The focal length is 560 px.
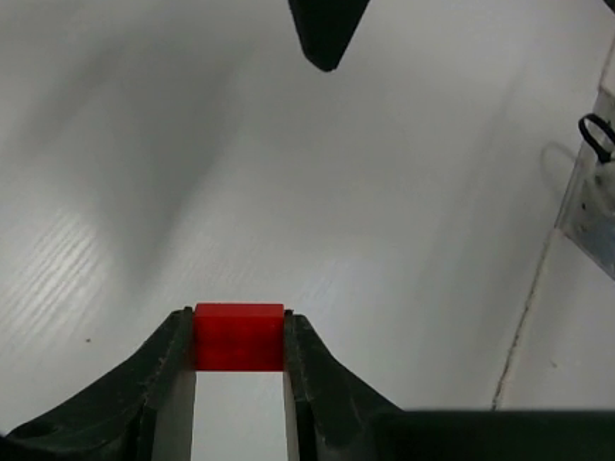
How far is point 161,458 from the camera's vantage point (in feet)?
0.28

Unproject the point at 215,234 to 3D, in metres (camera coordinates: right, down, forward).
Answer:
(-0.060, 0.003, 0.358)

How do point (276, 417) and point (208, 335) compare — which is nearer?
point (208, 335)

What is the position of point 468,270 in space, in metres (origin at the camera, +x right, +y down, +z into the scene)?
(0.131, 0.034, 0.462)

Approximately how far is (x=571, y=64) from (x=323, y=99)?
1.103 feet

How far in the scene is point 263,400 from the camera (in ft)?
1.13

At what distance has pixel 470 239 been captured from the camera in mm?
472

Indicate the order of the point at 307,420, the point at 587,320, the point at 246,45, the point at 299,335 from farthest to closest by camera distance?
the point at 587,320, the point at 246,45, the point at 299,335, the point at 307,420

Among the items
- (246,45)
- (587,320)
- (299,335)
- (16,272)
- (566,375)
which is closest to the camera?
(299,335)

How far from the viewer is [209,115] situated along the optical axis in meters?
0.38

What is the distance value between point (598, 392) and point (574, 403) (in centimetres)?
3.5

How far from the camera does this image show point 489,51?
0.55 metres

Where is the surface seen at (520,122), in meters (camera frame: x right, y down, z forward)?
(0.202, -0.102, 0.548)

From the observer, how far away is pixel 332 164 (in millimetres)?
421

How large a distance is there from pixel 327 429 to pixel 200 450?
274mm

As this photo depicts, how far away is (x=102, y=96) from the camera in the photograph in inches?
13.55

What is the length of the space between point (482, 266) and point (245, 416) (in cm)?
24.3

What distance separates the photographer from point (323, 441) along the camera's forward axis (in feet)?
0.22

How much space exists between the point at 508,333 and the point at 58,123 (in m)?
0.38

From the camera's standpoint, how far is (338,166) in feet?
1.39

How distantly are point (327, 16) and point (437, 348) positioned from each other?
0.930ft

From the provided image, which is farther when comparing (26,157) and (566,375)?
(566,375)
